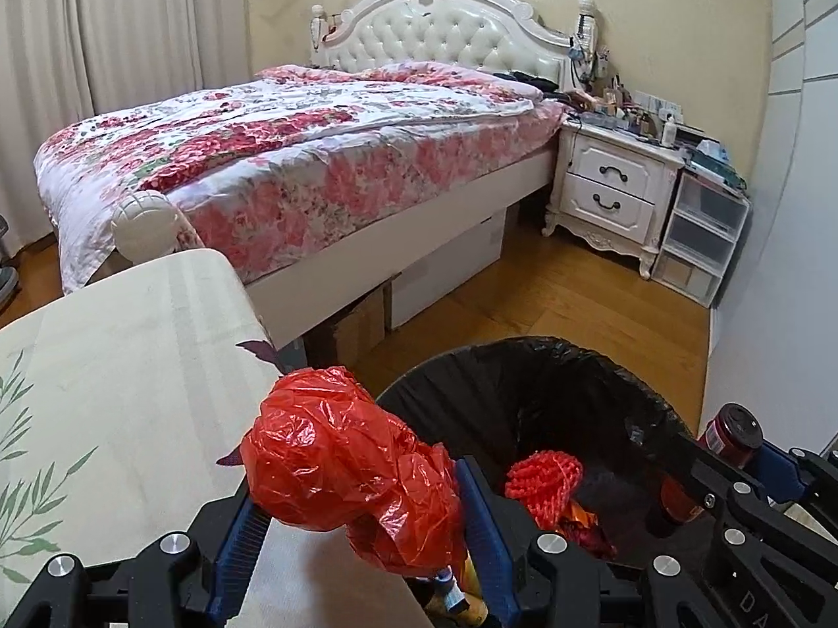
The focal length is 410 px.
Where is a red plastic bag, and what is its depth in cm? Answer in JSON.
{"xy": [330, 461], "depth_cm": 9.0}
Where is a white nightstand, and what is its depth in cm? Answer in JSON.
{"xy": [615, 182], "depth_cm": 128.9}
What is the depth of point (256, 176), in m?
0.571
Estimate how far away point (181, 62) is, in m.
2.044
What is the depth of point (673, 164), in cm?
107.2
